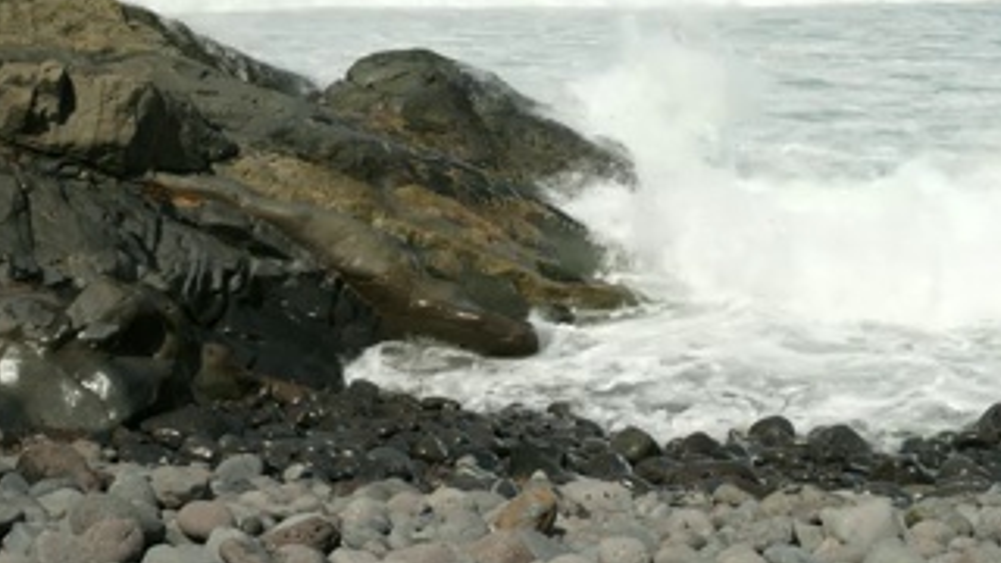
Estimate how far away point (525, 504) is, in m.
4.836
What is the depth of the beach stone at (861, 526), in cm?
476.6
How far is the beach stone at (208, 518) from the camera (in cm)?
460.9
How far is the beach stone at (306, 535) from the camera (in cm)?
446.3
